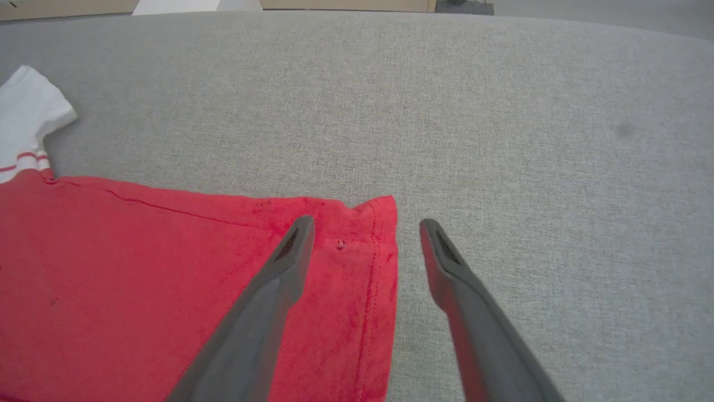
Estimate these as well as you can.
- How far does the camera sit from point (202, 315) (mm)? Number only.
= 163
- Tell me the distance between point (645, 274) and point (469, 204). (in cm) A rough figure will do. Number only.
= 11
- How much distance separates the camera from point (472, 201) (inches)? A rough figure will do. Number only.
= 7
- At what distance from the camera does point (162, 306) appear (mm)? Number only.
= 167
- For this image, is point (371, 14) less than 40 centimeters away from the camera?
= Yes.
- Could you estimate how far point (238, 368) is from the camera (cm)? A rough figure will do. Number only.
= 5
